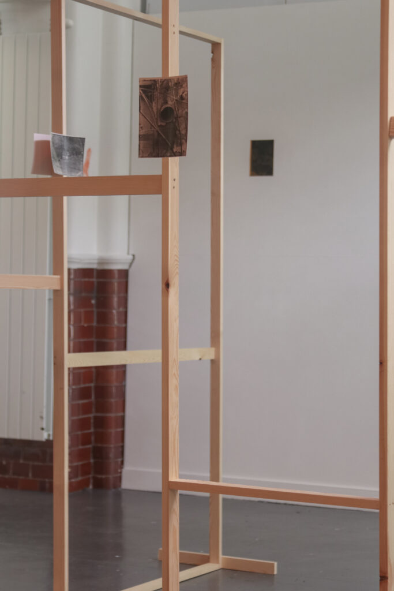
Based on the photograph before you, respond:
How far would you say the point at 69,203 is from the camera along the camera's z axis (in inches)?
311

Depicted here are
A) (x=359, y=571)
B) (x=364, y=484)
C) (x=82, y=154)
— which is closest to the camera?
(x=82, y=154)

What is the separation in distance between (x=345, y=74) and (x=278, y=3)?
649 mm

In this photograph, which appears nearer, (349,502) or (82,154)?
(349,502)

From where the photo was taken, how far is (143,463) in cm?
833

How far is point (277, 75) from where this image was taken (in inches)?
310

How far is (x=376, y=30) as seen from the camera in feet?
24.7

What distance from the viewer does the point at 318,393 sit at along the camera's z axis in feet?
25.3

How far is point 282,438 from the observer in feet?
25.6

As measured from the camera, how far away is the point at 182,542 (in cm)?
647

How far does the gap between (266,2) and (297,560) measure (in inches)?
135

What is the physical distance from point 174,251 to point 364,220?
3786mm

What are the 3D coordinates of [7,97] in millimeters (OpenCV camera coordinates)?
(-1043, -1086, 7906)

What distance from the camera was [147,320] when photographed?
8361mm

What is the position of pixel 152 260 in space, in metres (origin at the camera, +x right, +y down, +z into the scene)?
(-0.26, -0.21, 8.35)

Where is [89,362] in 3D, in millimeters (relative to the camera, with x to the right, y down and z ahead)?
(-368, 229, 4939)

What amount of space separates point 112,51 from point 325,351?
2140 mm

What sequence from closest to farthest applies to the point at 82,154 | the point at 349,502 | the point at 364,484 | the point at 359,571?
the point at 349,502 < the point at 82,154 < the point at 359,571 < the point at 364,484

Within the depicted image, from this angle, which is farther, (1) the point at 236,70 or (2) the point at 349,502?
(1) the point at 236,70

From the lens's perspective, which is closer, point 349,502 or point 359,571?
point 349,502

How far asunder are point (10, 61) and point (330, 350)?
92.7 inches

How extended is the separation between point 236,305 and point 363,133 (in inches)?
47.3

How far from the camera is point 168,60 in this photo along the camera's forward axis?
12.7 ft
